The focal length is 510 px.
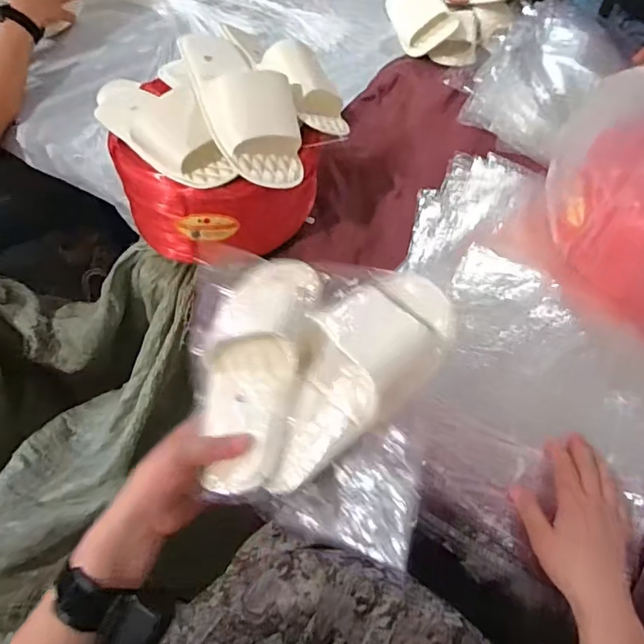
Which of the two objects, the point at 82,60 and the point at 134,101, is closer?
the point at 134,101

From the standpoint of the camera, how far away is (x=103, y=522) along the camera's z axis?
41.2 cm

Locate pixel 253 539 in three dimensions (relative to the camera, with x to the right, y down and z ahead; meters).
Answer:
(-0.086, 0.275, 0.645)

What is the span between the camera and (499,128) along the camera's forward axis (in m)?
0.795

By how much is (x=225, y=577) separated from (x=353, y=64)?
3.103 feet

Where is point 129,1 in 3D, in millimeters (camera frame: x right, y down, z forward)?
(-389, -647, 1033)

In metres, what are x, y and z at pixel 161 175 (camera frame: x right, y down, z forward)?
(-0.189, -0.173, 0.604)

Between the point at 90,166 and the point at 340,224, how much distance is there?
0.419m

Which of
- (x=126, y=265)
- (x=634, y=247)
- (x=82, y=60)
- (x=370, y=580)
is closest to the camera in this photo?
(x=370, y=580)

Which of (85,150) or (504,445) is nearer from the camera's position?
(504,445)

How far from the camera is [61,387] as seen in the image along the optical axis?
94.3 cm

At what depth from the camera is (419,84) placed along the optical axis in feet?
3.124

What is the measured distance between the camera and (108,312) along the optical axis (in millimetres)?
786

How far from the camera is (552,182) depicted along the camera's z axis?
704 millimetres

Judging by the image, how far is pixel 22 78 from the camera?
887 millimetres

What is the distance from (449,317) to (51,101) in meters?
0.852

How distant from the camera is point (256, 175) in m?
0.572

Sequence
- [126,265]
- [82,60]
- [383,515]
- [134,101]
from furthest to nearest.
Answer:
[82,60] → [126,265] → [134,101] → [383,515]

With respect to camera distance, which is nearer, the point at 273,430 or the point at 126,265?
the point at 273,430

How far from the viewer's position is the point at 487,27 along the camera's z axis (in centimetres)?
105.5

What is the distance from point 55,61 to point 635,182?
3.312 ft

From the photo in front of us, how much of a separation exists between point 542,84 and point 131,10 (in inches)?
31.57

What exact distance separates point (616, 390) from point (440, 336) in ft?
0.883
